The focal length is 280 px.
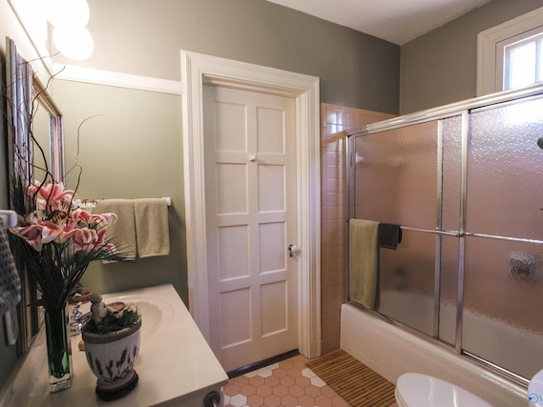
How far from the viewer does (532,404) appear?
30.4 inches

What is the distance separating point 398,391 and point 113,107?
1.95 m

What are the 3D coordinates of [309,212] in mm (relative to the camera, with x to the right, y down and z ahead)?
(273, 62, 2018)

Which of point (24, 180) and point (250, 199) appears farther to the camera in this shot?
point (250, 199)

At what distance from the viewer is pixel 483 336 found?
1.63 metres

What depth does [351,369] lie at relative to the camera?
6.49 feet

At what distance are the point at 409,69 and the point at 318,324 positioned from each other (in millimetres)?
2256

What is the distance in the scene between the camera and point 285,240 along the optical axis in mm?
2076

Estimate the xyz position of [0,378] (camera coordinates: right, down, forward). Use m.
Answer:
(-0.67, 0.43, 0.66)

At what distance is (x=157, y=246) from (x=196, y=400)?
0.87 metres

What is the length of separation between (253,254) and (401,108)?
72.4 inches

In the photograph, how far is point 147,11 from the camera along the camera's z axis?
4.87 feet

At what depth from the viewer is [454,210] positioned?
167 centimetres

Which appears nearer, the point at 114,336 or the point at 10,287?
the point at 10,287

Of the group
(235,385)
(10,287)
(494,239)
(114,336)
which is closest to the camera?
(10,287)

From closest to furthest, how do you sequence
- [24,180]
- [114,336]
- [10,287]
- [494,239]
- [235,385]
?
[10,287], [114,336], [24,180], [494,239], [235,385]

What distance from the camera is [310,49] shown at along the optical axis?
6.58ft

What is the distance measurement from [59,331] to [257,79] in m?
1.65

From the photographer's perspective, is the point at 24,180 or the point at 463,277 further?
the point at 463,277

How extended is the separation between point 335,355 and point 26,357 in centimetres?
194

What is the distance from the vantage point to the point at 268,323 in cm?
204

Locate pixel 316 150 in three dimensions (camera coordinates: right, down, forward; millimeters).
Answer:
(322, -389, 2023)

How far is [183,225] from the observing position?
162 cm
